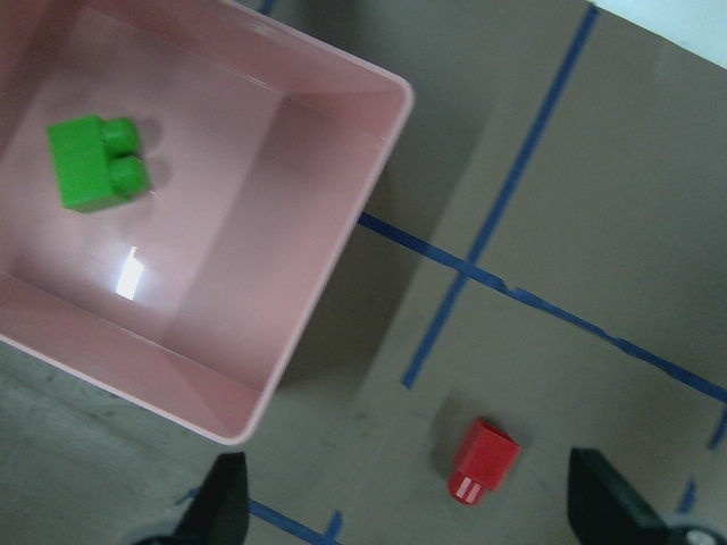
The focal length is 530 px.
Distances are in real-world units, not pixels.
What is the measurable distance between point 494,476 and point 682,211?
249 mm

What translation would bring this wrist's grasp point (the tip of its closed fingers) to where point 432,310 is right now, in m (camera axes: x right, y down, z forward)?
(0.040, -0.028, 0.249)

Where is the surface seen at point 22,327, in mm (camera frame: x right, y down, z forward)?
(-221, 35, 338)

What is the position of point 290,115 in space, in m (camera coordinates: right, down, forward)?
(-0.059, -0.123, 0.412)

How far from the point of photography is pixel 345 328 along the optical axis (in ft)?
1.342

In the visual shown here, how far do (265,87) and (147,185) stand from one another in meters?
0.119

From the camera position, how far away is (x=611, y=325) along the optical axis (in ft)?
1.338

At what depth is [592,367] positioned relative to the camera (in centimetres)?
40.7

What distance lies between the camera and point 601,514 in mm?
124

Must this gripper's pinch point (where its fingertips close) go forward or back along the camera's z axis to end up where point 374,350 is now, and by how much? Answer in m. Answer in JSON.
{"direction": "forward", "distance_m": 0.248}

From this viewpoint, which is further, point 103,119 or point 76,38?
point 76,38

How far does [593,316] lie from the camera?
0.408m

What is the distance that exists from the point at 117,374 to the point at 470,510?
27.5 centimetres

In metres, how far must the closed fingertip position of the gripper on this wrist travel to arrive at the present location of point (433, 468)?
0.266

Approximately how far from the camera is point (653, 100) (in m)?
0.413

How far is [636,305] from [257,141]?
0.321m

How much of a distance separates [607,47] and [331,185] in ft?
0.797

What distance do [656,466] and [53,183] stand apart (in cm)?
51.6

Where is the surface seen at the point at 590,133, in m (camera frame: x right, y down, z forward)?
(0.175, -0.109, 0.412)

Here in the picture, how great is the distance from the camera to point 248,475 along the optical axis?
0.406 metres

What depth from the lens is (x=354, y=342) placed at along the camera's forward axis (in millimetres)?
409

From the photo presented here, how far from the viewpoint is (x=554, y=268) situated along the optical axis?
41.0 cm

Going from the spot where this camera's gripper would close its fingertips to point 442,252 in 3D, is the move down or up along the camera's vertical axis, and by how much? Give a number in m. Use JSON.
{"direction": "up", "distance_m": 0.073}
